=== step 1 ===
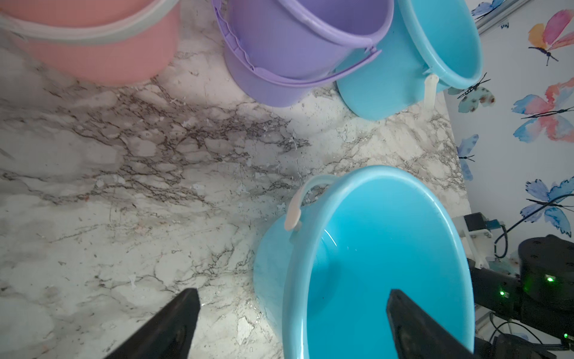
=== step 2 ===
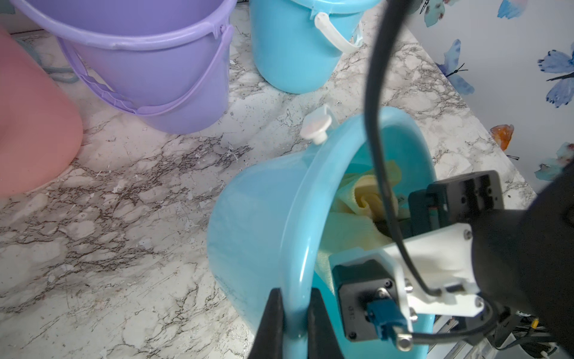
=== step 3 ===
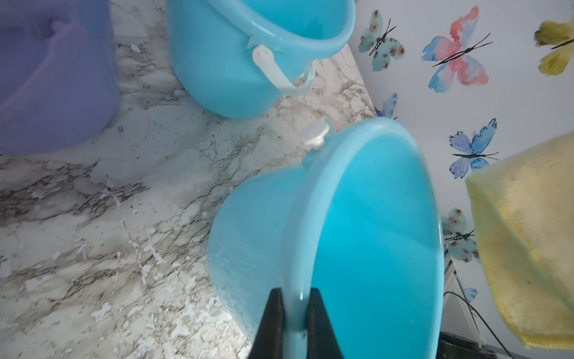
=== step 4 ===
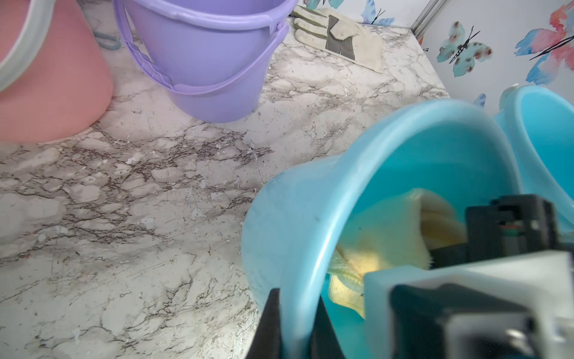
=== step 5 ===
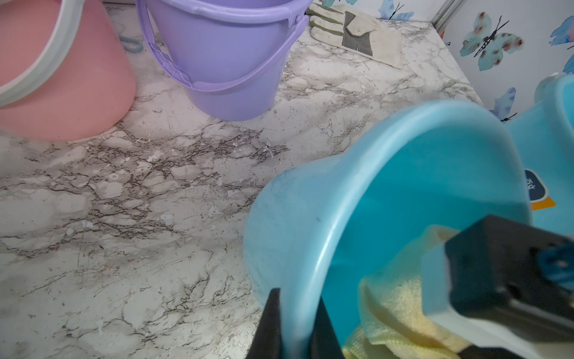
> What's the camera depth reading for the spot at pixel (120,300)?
Roughly 22.7 cm.
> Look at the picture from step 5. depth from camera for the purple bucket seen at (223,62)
Close to 21.8 cm.
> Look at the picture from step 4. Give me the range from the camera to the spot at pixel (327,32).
Depth: 49.3 cm.
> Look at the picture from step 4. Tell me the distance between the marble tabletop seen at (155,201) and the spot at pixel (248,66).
My estimate is 20.4 cm.
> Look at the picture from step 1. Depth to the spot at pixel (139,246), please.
About 23.5 cm from the camera.
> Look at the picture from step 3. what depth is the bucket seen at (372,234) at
The camera is 21.6 cm from the bucket seen at (372,234).
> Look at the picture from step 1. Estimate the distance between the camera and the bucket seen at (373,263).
Maybe 27.6 cm.
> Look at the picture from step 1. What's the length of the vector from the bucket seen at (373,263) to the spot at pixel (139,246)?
approx 29.5 cm
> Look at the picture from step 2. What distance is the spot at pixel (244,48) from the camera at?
Its depth is about 41.6 cm.
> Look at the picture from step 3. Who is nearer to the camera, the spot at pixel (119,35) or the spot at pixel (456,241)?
The spot at pixel (119,35) is nearer.
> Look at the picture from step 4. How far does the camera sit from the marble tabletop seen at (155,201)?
The camera is 27.1 cm from the marble tabletop seen at (155,201).
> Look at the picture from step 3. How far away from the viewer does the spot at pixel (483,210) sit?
13.6 cm or so.
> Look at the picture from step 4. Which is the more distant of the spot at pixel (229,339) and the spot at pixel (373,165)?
The spot at pixel (229,339), it's more distant.
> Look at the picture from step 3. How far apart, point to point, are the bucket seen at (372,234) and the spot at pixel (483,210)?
Around 9.7 cm.
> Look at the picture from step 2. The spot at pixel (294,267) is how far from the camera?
Looks like 7.7 cm.
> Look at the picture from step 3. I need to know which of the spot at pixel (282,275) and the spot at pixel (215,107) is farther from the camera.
I'd go with the spot at pixel (215,107).
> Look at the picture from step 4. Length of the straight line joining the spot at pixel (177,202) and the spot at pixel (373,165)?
roughly 27.9 cm
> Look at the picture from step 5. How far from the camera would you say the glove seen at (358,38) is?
Roughly 48.6 cm.
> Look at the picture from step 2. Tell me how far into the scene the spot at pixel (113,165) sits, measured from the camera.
Around 29.8 cm.
